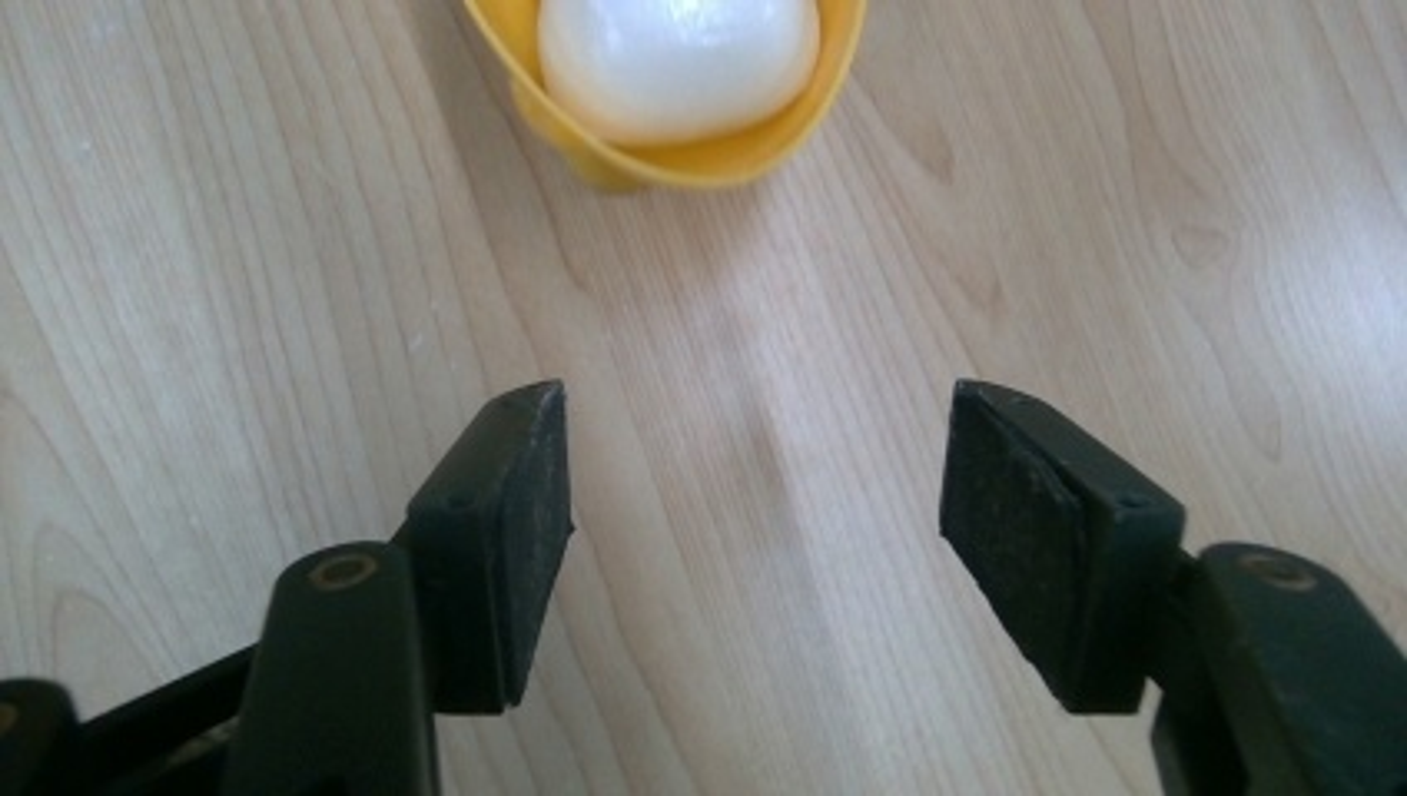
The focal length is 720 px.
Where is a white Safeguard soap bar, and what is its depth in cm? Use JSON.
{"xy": [665, 71], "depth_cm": 12.4}
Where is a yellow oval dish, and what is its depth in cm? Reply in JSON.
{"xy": [725, 160], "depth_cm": 13.0}
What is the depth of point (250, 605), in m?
0.16
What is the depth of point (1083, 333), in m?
0.18
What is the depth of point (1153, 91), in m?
0.19
